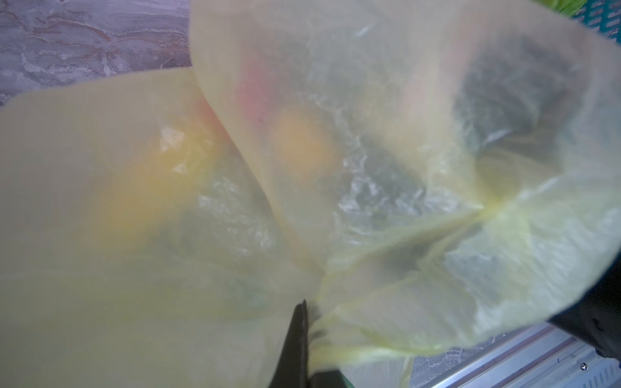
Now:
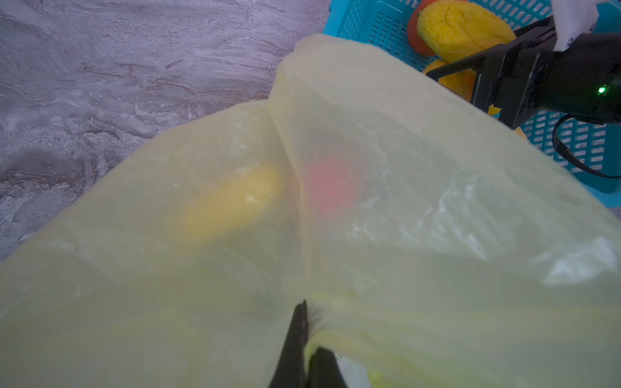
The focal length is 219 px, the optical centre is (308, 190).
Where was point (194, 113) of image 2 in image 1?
[113, 66]
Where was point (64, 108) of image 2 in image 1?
out of view
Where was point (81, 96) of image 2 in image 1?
out of view
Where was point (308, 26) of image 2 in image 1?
out of view
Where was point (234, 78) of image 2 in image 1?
[165, 13]
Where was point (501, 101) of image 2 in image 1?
moved
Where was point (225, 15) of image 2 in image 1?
out of view
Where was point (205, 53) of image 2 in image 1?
out of view
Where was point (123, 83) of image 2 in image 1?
out of view
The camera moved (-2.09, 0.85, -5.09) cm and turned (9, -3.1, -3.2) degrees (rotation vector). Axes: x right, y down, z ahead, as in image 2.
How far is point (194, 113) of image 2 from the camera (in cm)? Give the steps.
Match in image 1: (113, 66)
Lens distortion: small, but non-square pixels can throw off triangulation
Estimated depth ≈ 28.4 cm
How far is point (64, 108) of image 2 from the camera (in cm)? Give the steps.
Match in image 1: out of view, so can't triangulate
Estimated depth ≈ 26.4 cm
